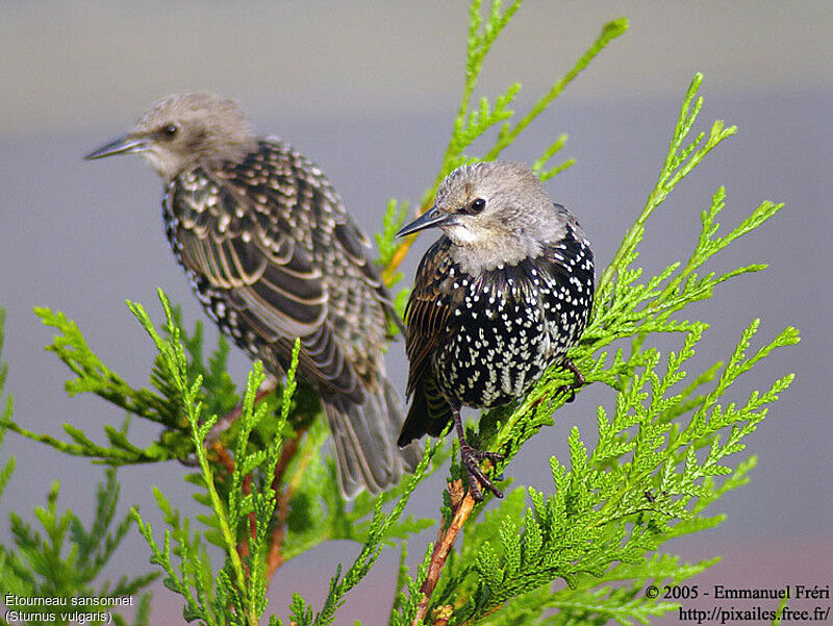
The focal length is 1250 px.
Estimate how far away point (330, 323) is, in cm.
48.2
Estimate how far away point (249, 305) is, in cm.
48.1
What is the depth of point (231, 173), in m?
0.507
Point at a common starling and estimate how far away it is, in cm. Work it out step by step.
Pixel: (277, 269)
Endpoints: (171, 97), (408, 469)
Size in the image = sqrt((408 - 171)^2 + (469 - 97)^2) = 441 px
True size ≈ 17.2 cm
Distance = focal length * true size / size in the image = 1250 * 17.2 / 441 = 48.8 cm
